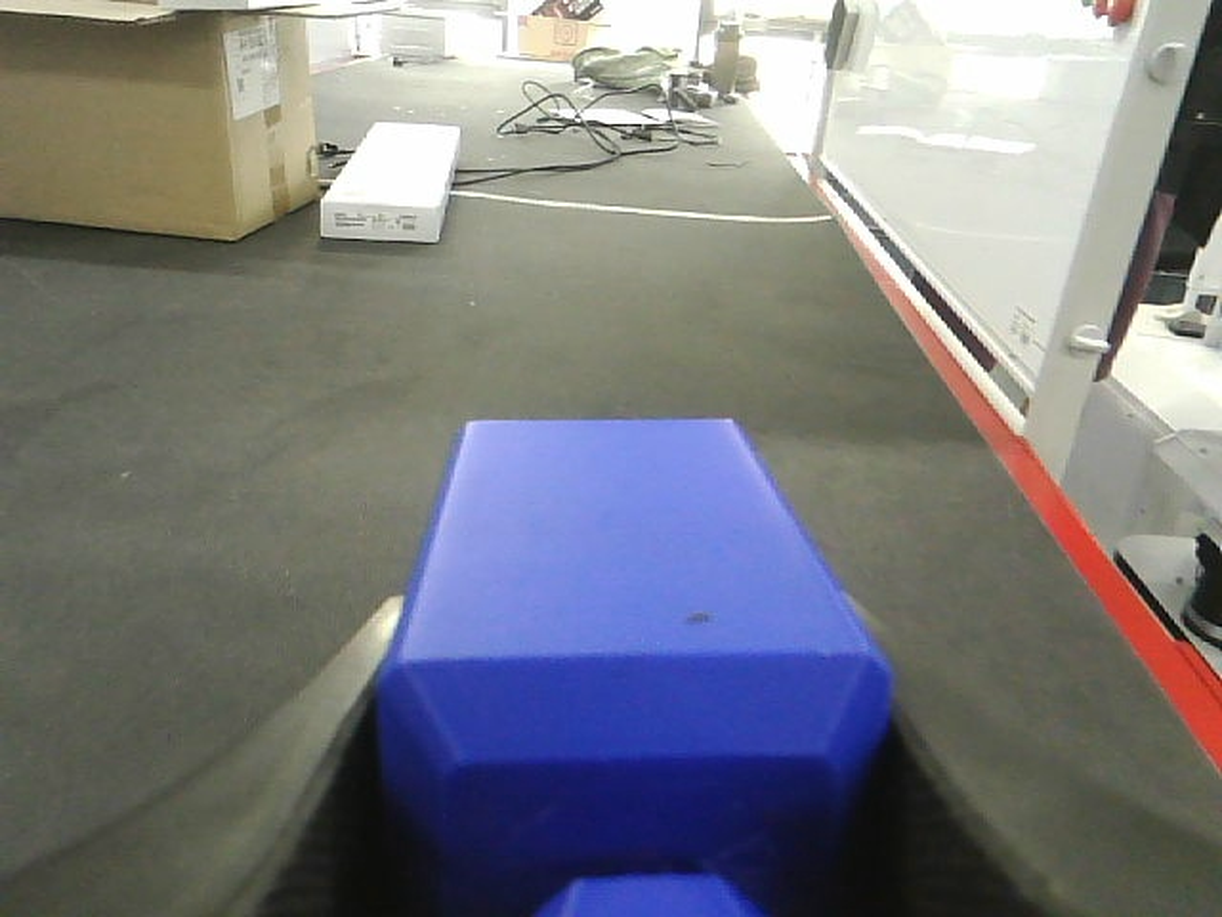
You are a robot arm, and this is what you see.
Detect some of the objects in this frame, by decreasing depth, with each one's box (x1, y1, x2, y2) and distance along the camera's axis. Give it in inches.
black cable: [319, 80, 720, 187]; 87.5 in
white rectangular box: [321, 122, 460, 243]; 47.4 in
brown cardboard box: [0, 0, 317, 239]; 40.6 in

